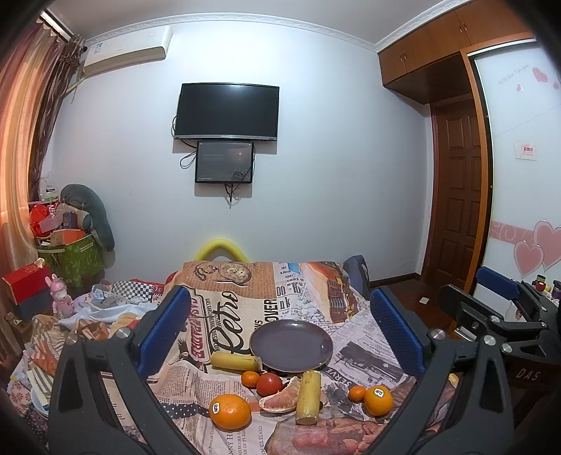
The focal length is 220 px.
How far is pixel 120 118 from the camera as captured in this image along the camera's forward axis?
116.3cm

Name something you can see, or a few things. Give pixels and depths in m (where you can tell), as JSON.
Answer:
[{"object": "stickered orange", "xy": [230, 411]}, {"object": "small mandarin", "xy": [250, 379], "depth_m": 0.327}, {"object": "worktop", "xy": [365, 336], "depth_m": 0.488}, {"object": "peeled citrus wedge", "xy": [281, 401], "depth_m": 0.269}, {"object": "red tomato", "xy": [269, 384], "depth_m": 0.306}]

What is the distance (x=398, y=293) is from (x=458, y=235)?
857mm

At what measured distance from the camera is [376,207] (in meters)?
1.82

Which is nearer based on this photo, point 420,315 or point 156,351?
point 156,351

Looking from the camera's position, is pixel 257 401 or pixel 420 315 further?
pixel 420 315

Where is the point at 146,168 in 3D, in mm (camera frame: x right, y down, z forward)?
(-978, -412, 1304)

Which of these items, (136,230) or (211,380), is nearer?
(211,380)

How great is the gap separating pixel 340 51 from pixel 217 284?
213.7 centimetres

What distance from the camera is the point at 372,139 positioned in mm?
1696

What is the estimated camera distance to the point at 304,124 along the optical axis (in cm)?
153.4

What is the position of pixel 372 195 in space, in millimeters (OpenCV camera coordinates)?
(812, -267, 1792)

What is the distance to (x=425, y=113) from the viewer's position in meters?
1.80

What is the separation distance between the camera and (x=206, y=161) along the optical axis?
134.0cm

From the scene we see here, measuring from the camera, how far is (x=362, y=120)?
5.392 feet

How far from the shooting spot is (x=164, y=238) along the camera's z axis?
1.43m

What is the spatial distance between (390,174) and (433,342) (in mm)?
2069

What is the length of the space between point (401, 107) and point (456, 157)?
0.76m
